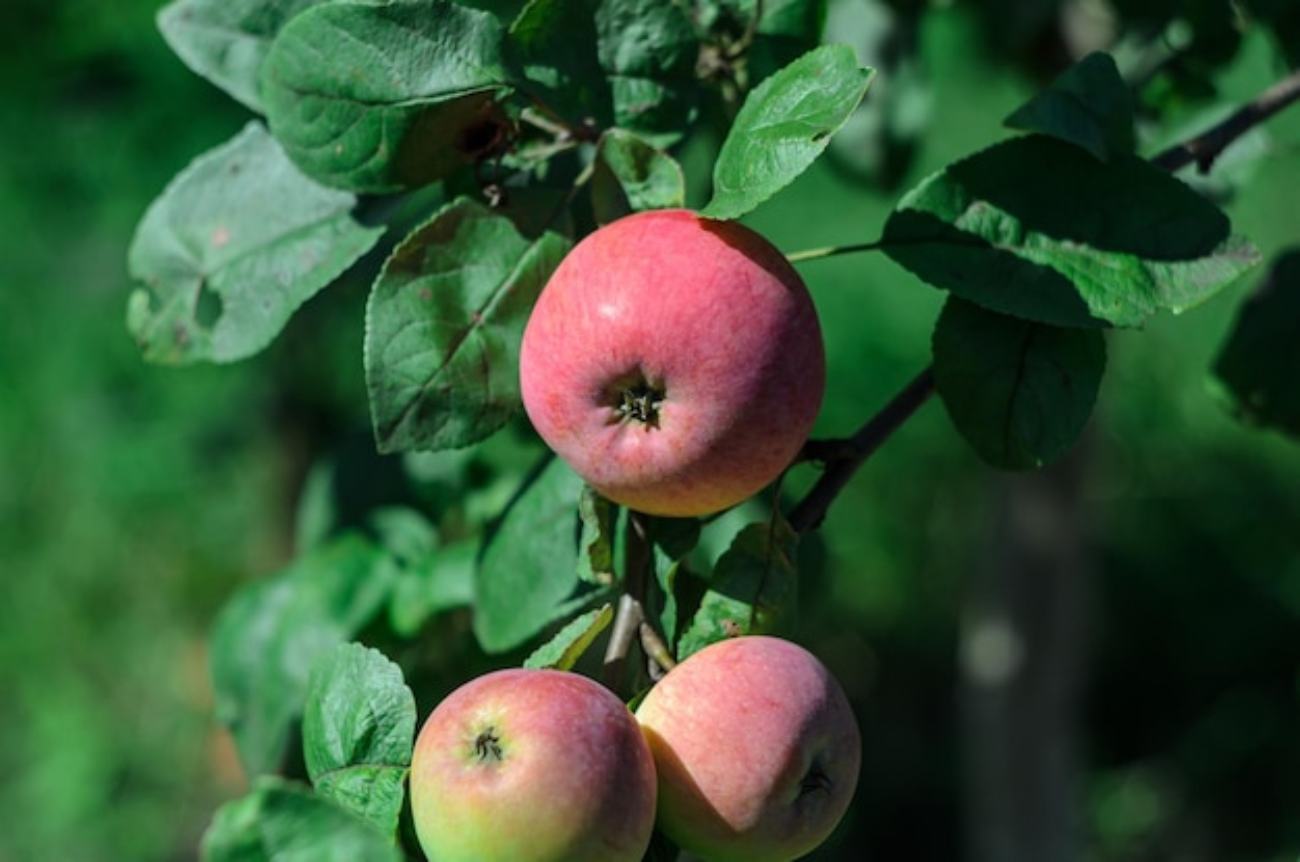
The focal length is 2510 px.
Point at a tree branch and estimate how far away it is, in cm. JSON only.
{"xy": [856, 451], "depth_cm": 57.9}
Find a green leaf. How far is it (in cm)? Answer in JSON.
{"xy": [1066, 235], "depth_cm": 57.4}
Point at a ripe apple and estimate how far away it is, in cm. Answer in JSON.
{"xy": [673, 362], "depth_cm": 52.9}
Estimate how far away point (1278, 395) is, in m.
0.722
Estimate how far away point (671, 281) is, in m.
0.526
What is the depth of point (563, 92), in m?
0.589
